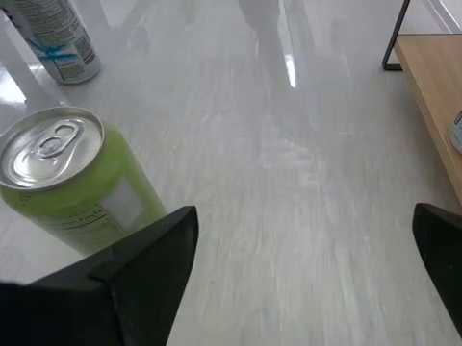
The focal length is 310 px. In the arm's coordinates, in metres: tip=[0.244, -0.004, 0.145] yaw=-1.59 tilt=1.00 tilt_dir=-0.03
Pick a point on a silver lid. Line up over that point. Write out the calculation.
Silver lid: pixel (49, 145)
Where the gripper would land: (289, 321)
Offset right in the image: about -0.129 m
Offset up in the image: about 0.058 m
Image right, in the arm's axes = (cos(yaw), sin(yaw)) = (cos(-1.59), sin(-1.59)) = (-0.019, -1.000)
Image up, in the arm's axes = (-sin(yaw), cos(yaw)) = (1.000, -0.019)
Move = offset right * image right + offset up * image up = -0.129 * (-0.019, -1.000) + 0.058 * (1.000, -0.019) = (0.060, 0.128) m
Target = tip + move = (0.244, -0.004) + (0.060, 0.128) = (0.304, 0.124) m
Length of the move = sqrt(0.060^2 + 0.128^2) = 0.141 m
Lined up already (within 0.02 m)? 0.141 >= 0.02, so no
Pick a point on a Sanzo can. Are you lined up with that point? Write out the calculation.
Sanzo can: pixel (75, 185)
Where the gripper would land: (289, 321)
Offset right in the image: about -0.112 m
Offset up in the image: about 0.037 m
Image right, in the arm's axes = (cos(yaw), sin(yaw)) = (cos(-1.59), sin(-1.59)) = (-0.019, -1.000)
Image up, in the arm's axes = (-sin(yaw), cos(yaw)) = (1.000, -0.019)
Move = offset right * image right + offset up * image up = -0.112 * (-0.019, -1.000) + 0.037 * (1.000, -0.019) = (0.039, 0.111) m
Target = tip + move = (0.244, -0.004) + (0.039, 0.111) = (0.283, 0.107) m
Length of the move = sqrt(0.039^2 + 0.111^2) = 0.118 m
Lined up (within 0.02 m)? 0.118 >= 0.02, so no
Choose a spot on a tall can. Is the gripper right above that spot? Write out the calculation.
Tall can: pixel (44, 19)
Where the gripper would land: (289, 321)
Offset right in the image: about -0.234 m
Offset up in the image: about 0.244 m
Image right, in the arm's axes = (cos(yaw), sin(yaw)) = (cos(-1.59), sin(-1.59)) = (-0.019, -1.000)
Image up, in the arm's axes = (-sin(yaw), cos(yaw)) = (1.000, -0.019)
Move = offset right * image right + offset up * image up = -0.234 * (-0.019, -1.000) + 0.244 * (1.000, -0.019) = (0.248, 0.229) m
Target = tip + move = (0.244, -0.004) + (0.248, 0.229) = (0.492, 0.225) m
Length of the move = sqrt(0.248^2 + 0.229^2) = 0.338 m
Lined up (within 0.02 m)? 0.338 >= 0.02, so no
